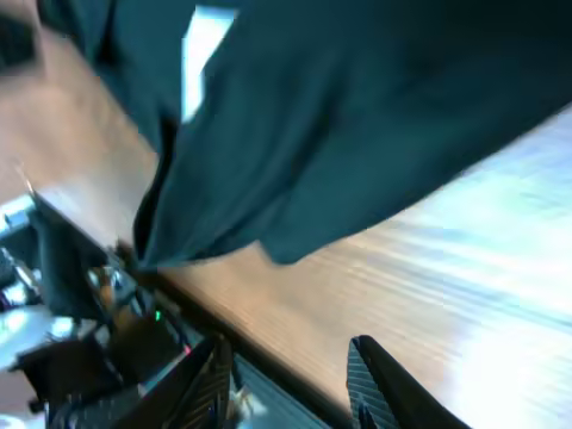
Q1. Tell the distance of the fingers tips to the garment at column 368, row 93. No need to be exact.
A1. Approx. 10 cm

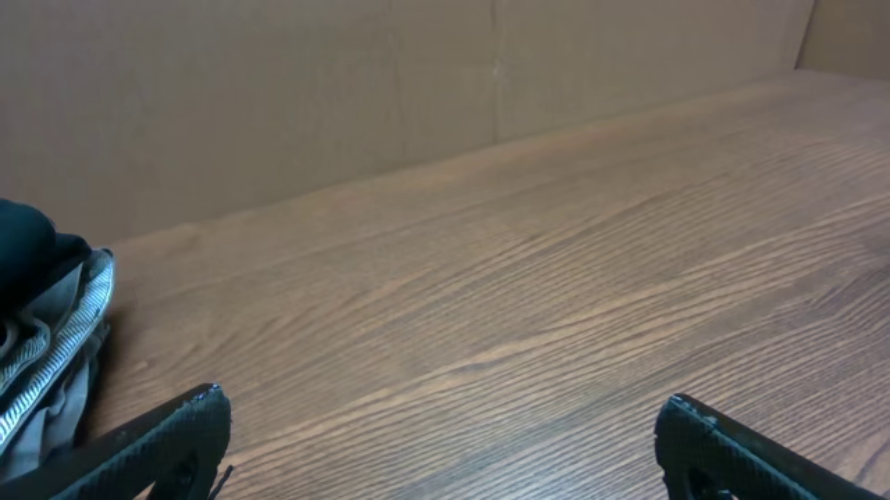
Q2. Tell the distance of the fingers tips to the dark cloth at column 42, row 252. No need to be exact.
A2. Approx. 29 cm

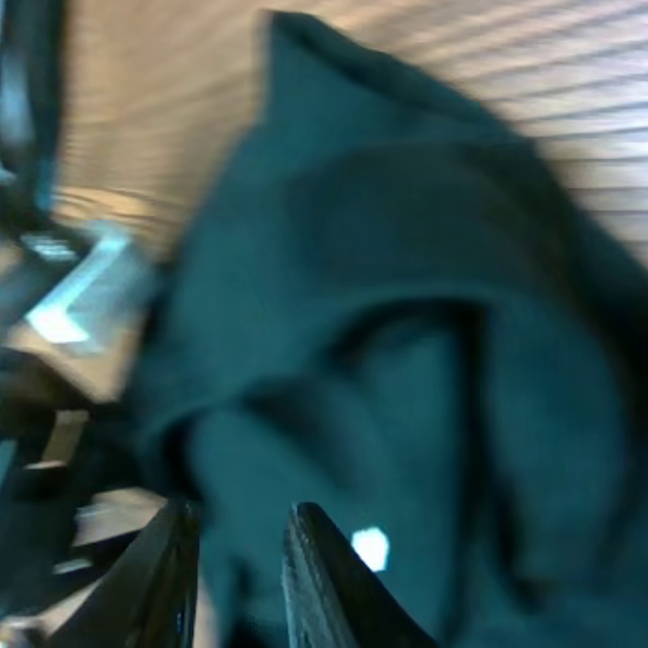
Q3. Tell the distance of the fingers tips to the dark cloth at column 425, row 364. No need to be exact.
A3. Approx. 8 cm

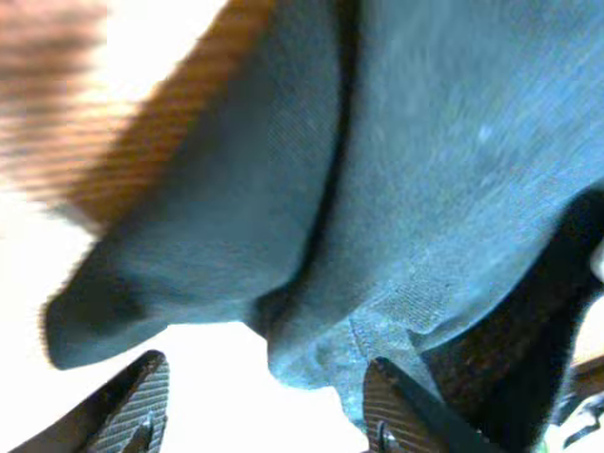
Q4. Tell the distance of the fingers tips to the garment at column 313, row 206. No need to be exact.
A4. Approx. 7 cm

